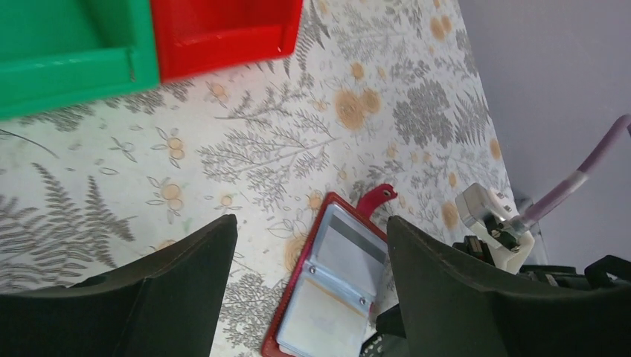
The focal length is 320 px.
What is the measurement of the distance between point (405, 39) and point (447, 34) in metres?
0.135

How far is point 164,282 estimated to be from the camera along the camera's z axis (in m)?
0.080

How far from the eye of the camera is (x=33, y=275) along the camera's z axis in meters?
0.181

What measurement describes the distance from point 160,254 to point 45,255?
0.475ft

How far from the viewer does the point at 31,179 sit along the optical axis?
0.187 meters

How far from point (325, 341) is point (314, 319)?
25 mm

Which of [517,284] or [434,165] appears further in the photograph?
[434,165]

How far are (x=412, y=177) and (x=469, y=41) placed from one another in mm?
351

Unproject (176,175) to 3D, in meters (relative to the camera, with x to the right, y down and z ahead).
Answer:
(-0.105, -0.005, 0.237)

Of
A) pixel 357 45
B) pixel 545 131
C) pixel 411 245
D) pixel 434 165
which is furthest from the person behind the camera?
pixel 545 131

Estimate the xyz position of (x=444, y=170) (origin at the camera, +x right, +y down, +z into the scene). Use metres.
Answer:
(0.186, -0.016, 0.466)

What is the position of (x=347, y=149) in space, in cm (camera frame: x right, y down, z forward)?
(3.4, -3.6, 35.1)

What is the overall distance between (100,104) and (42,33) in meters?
0.050

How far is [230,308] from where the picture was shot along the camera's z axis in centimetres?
24.6

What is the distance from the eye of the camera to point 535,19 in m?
0.554

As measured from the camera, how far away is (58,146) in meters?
0.197

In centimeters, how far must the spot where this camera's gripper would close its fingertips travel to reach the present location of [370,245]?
20.0

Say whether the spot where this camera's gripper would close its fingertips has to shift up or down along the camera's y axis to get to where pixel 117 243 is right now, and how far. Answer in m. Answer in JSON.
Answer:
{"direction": "down", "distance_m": 0.022}

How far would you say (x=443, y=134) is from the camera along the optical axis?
0.481 metres

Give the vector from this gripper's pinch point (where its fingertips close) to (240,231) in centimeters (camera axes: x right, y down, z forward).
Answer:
(-6.0, 2.2, 11.2)

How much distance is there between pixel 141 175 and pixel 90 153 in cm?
3.3

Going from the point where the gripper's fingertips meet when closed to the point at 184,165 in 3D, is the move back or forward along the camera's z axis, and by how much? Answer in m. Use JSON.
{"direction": "forward", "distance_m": 0.093}

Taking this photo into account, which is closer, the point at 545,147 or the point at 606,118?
the point at 606,118

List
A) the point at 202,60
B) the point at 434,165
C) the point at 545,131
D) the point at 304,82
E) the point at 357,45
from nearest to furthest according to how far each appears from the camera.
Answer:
the point at 202,60 → the point at 304,82 → the point at 357,45 → the point at 434,165 → the point at 545,131

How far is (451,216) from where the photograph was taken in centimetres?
45.8

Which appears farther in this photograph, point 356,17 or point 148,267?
point 356,17

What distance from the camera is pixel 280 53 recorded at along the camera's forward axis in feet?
0.885
